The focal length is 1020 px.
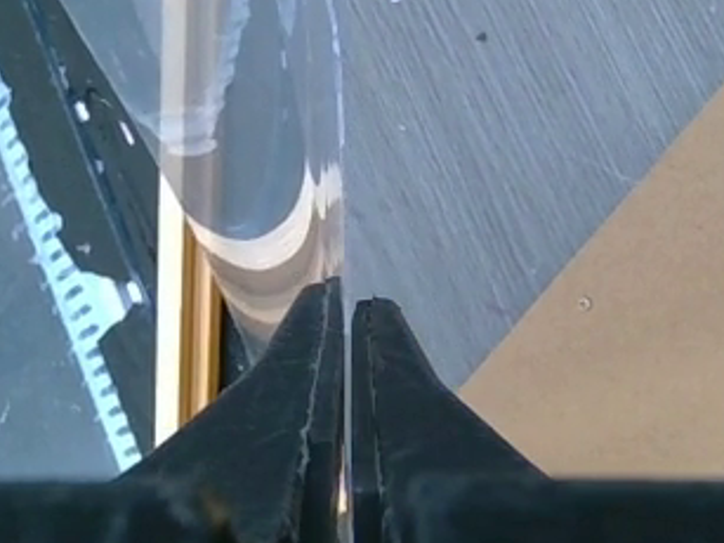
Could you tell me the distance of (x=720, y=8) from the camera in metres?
0.320

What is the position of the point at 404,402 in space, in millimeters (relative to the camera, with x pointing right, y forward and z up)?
(4, 101, -13)

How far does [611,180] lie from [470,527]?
331mm

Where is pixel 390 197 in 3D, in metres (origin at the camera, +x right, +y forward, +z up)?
(0.011, 0.409, 0.030)

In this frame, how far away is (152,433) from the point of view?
514 mm

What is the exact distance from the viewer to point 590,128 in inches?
13.89

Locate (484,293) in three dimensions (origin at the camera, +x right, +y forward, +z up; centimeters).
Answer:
(4.7, 39.1, -0.8)

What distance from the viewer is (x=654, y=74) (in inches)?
13.25

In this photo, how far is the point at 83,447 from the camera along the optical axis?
0.548m

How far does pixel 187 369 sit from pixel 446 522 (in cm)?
44.9

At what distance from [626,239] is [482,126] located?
6.9cm

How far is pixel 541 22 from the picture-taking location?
35.7cm

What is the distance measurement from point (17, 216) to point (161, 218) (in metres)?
0.119

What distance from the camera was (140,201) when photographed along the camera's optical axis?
494mm

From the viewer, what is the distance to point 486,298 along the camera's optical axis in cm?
39.0

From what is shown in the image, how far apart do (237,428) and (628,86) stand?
0.279 metres

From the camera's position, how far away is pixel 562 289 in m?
0.366
